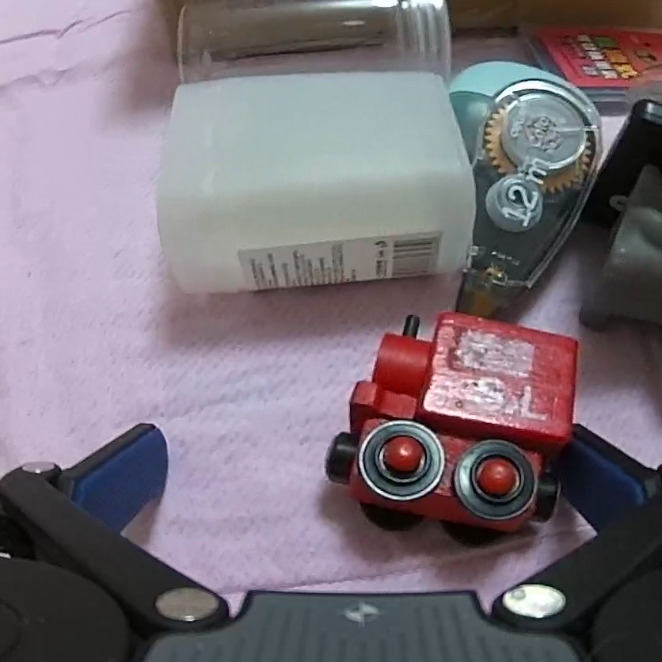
In a swap of the translucent white plastic bottle at pixel (312,160) and the red wooden toy locomotive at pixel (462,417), is the red wooden toy locomotive's trip across the image toward the right or left?
Left.

If the arm picks up objects in order from the left of the image to the right, which does it grab first, the red wooden toy locomotive or the translucent white plastic bottle at pixel (312,160)?
The translucent white plastic bottle.

